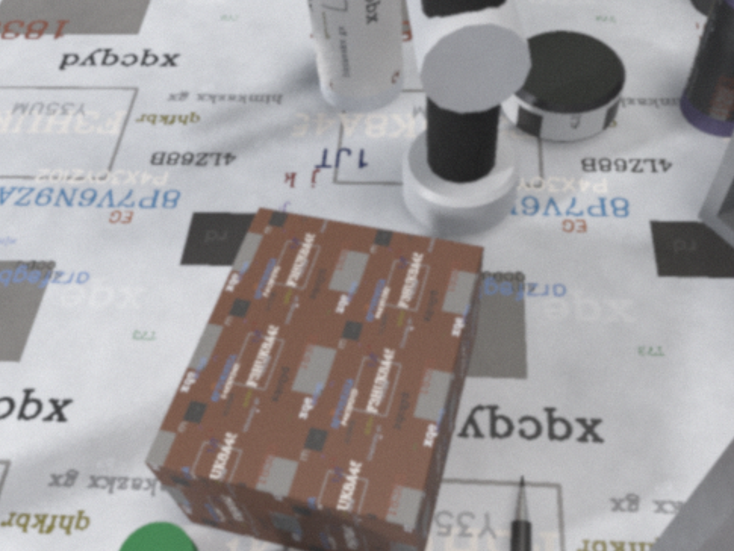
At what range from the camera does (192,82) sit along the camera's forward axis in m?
0.628

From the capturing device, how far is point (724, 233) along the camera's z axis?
50.6 cm

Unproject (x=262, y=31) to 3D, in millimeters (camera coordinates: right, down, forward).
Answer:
(-84, -198, 659)

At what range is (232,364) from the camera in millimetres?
382

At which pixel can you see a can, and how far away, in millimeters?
[568, 88], 547 millimeters

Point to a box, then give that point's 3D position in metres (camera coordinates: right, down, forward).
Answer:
(326, 391), at (-0.019, 0.054, 0.370)

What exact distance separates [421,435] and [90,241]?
0.297m

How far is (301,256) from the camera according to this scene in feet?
1.366

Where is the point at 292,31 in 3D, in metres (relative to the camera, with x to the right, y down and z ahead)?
(-0.060, -0.197, 0.656)

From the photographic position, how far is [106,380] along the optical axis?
0.480 meters

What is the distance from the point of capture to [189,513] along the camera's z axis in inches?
16.16

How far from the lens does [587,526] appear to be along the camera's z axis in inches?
16.11

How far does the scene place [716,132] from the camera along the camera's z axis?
21.93 inches
